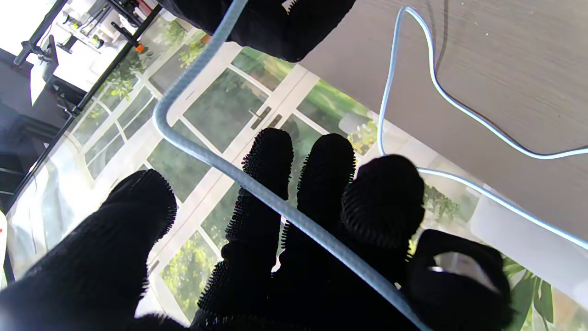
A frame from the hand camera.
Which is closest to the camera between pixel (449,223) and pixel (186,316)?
Pixel (449,223).
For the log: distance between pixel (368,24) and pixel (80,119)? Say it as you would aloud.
One hundred seventeen centimetres.
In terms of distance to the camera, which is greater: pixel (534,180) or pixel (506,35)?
Pixel (534,180).
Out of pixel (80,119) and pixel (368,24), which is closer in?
Pixel (368,24).
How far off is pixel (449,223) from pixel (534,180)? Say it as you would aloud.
Fifteen centimetres.
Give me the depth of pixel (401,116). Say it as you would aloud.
Forty-three centimetres.
